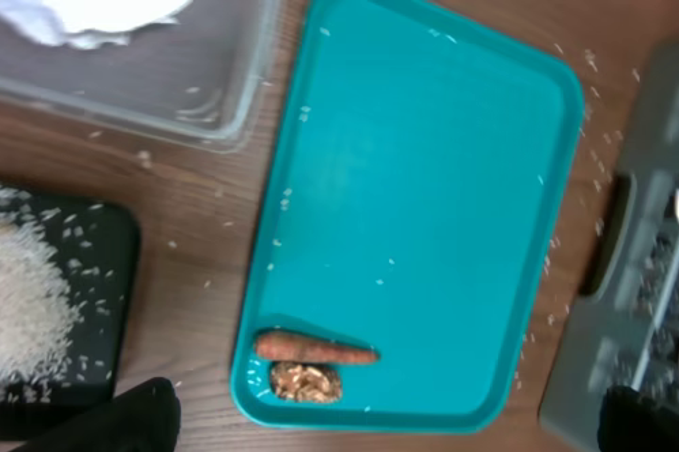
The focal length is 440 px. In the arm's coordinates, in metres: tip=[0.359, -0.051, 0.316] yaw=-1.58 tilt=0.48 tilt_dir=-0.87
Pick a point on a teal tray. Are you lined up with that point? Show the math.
Teal tray: at (433, 117)
Going straight down, the gripper lands at: (254, 232)
Gap right in the image ≈ 0.170 m
Gap up in the image ≈ 0.108 m
Image right, in the arm's axes = (cos(yaw), sin(yaw)) = (cos(-1.58), sin(-1.58)) = (-0.009, -1.000)
Image up, in the arm's axes = (-sin(yaw), cos(yaw)) = (1.000, -0.009)
Move = gap right · image right + gap up · image up = 0.170 · (-0.009, -1.000) + 0.108 · (1.000, -0.009) = (0.106, -0.171) m
New position = tip + move = (0.359, -0.051) + (0.106, -0.171) = (0.465, -0.222) m
Length of the move = √(0.106² + (-0.171)²) = 0.201 m
Lined up (within 0.02 m)? 0.201 ≥ 0.02, so no
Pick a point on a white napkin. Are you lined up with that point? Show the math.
White napkin: at (82, 25)
Going straight down, the gripper lands at: (254, 232)
Gap right in the image ≈ -0.108 m
Gap up in the image ≈ 0.146 m
Image right, in the arm's axes = (cos(yaw), sin(yaw)) = (cos(-1.58), sin(-1.58)) = (-0.009, -1.000)
Image up, in the arm's axes = (-sin(yaw), cos(yaw)) = (1.000, -0.009)
Move = gap right · image right + gap up · image up = -0.108 · (-0.009, -1.000) + 0.146 · (1.000, -0.009) = (0.147, 0.107) m
New position = tip + move = (0.359, -0.051) + (0.147, 0.107) = (0.506, 0.056) m
Length of the move = √(0.147² + 0.107²) = 0.182 m
Lined up (within 0.02 m)? 0.182 ≥ 0.02, so no
